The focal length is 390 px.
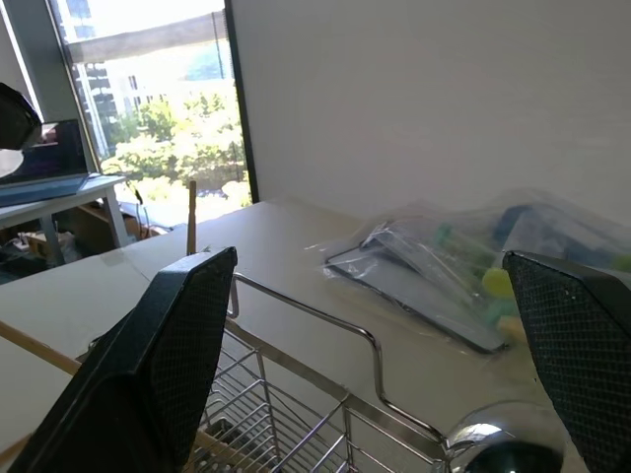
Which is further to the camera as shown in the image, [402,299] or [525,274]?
[402,299]

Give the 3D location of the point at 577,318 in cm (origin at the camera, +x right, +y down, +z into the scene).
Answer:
(5.1, 1.6, 7.4)

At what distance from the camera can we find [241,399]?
0.35 meters

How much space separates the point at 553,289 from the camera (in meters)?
0.08

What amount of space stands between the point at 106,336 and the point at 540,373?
0.09 m

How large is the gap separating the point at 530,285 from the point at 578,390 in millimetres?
25

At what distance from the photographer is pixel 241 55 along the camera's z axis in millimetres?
1171

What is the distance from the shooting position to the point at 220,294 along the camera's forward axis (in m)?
0.09

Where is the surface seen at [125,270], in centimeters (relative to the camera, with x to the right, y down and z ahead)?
(-34.0, 6.4, 70.9)

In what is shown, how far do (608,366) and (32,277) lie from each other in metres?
0.86

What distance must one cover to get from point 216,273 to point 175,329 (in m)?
0.02

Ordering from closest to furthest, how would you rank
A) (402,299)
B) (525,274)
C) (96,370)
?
(96,370), (525,274), (402,299)

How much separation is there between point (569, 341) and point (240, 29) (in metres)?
1.24

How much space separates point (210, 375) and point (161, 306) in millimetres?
23

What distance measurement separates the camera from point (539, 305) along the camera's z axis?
0.09m

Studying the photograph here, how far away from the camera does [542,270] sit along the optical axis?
8.6 cm

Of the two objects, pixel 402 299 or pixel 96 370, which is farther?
pixel 402 299

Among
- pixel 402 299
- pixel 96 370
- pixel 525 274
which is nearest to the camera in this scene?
pixel 96 370

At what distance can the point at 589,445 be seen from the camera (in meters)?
0.07

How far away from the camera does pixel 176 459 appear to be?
0.07 metres

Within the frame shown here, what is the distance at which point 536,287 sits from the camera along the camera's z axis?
0.09 m

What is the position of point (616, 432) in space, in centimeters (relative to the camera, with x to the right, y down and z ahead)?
(5.2, 3.3, 6.5)
